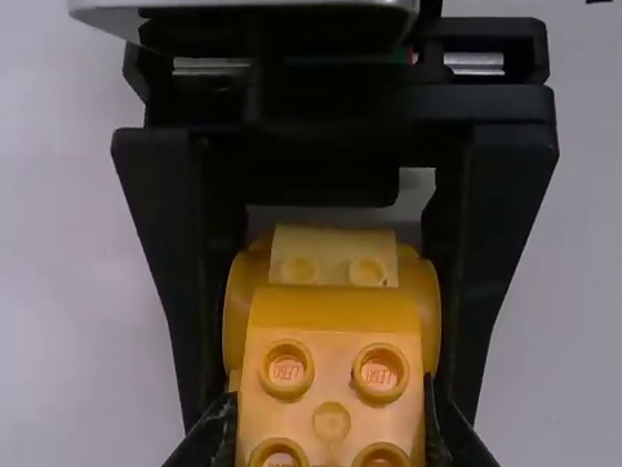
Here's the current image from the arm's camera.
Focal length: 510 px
From where the picture was taken, the spot at pixel (230, 236) is about 0.126 metres away.
From where the picture was taken, the spot at pixel (444, 399) is about 0.086 metres away.
From where the picture was taken, the spot at pixel (583, 453) is about 0.137 metres away.
